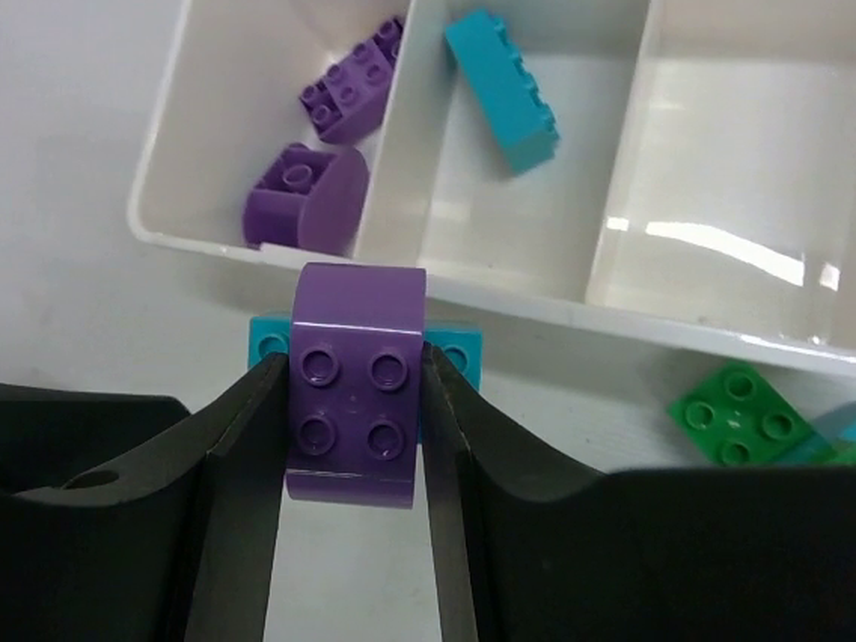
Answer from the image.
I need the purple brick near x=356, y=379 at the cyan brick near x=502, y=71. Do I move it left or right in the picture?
right
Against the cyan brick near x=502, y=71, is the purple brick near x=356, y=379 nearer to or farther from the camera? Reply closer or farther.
closer
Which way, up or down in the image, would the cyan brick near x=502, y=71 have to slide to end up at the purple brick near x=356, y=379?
down
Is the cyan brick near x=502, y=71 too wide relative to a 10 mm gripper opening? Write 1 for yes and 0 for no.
1
